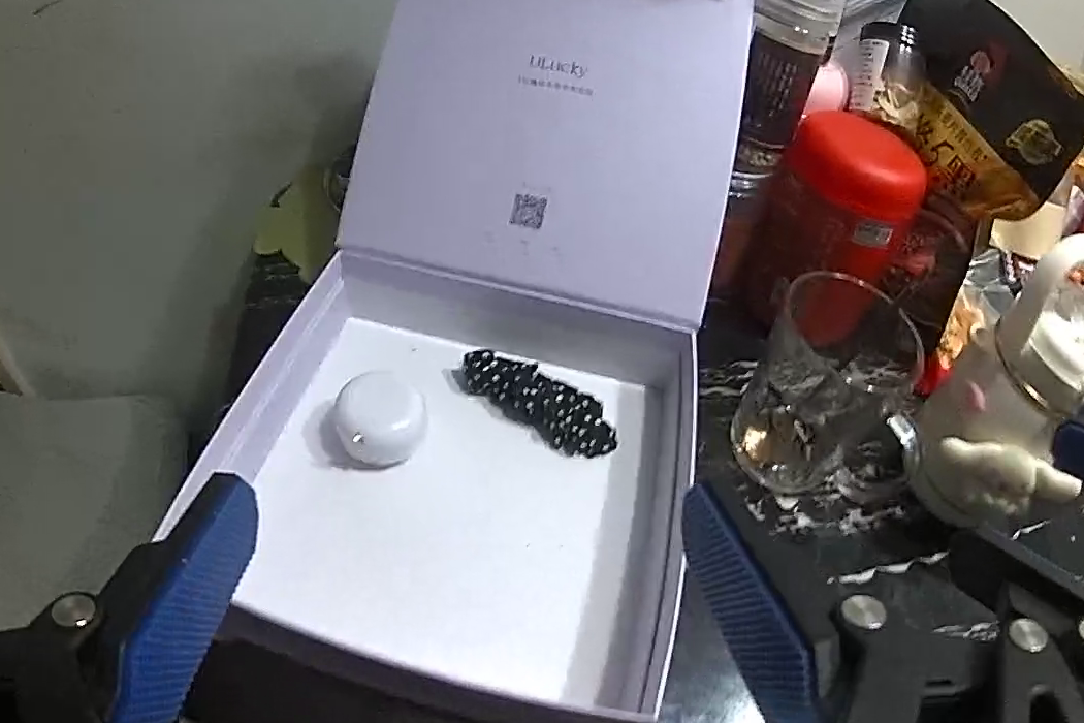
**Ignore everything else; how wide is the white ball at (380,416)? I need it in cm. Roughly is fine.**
5

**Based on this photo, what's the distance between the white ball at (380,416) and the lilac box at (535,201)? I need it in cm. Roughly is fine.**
15

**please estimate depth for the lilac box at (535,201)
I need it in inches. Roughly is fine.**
14

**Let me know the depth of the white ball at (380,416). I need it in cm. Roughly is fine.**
33

